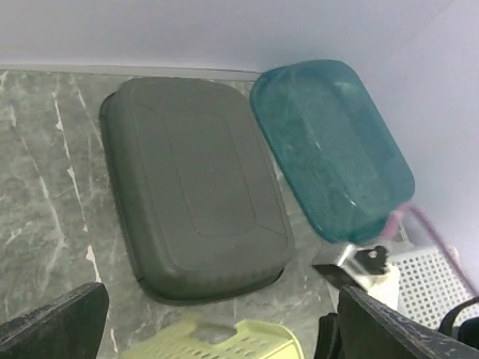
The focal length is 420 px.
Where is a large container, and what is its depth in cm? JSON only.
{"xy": [344, 168], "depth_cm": 73.6}
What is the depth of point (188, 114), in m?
0.619
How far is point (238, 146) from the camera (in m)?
0.644
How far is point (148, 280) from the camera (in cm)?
55.1
